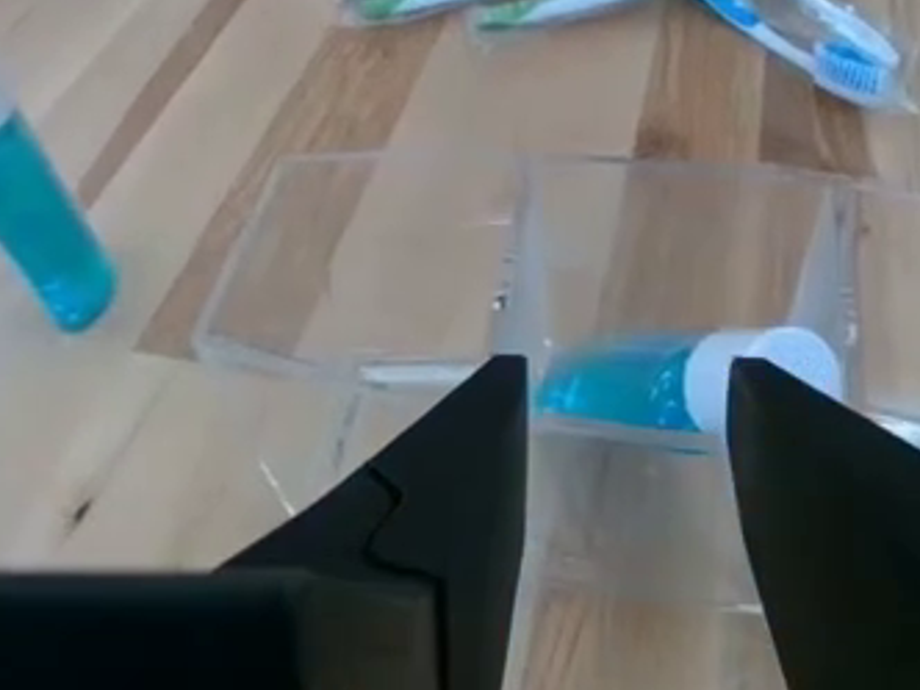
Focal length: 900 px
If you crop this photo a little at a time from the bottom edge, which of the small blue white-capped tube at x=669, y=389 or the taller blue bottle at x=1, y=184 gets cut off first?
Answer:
the small blue white-capped tube
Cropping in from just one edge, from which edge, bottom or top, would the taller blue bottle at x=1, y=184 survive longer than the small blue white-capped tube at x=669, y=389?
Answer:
bottom
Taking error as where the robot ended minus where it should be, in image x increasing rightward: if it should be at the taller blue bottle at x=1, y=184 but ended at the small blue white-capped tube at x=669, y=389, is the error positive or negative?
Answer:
positive
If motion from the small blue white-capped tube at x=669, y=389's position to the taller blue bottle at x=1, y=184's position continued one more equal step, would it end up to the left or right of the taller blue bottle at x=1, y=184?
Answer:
left
